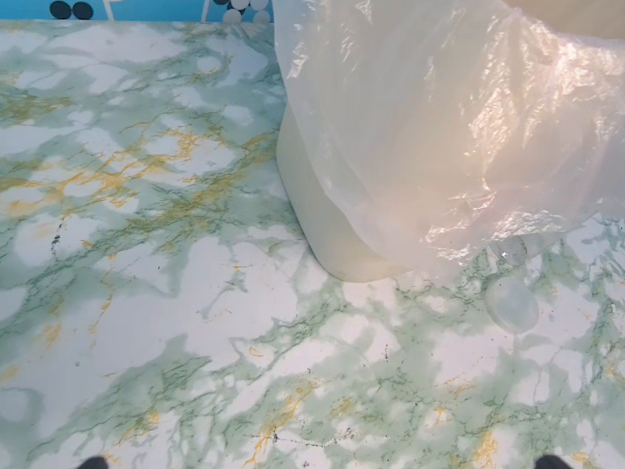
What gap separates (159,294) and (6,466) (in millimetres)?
138

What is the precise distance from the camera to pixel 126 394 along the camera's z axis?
0.305 meters

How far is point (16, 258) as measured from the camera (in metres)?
0.326

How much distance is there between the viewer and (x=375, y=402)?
360 millimetres

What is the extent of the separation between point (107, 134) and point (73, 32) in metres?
0.140

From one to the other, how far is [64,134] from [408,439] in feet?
1.291

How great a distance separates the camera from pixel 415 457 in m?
0.348

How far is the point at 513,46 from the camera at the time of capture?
18.6cm

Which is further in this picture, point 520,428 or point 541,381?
point 541,381

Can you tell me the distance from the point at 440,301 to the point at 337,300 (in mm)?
114

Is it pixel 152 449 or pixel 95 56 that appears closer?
pixel 152 449

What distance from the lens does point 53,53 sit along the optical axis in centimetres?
43.7

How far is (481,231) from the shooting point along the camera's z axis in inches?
9.13

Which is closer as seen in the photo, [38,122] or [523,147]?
[523,147]

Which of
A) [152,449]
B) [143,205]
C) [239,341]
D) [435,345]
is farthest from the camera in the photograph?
[435,345]

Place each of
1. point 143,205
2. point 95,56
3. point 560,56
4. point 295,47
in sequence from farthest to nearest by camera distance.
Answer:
point 95,56 > point 143,205 > point 295,47 > point 560,56

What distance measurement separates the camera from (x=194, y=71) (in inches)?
19.28

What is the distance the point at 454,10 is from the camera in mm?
195

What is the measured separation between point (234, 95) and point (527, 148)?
1.181ft

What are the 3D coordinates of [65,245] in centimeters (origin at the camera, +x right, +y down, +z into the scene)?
(-19.7, 0.8, 34.3)

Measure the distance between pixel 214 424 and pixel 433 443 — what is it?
0.181 meters

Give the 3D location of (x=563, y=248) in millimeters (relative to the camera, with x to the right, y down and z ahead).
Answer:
(316, 17, 541)

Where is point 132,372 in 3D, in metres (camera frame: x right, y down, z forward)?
(-0.131, 0.094, 0.313)
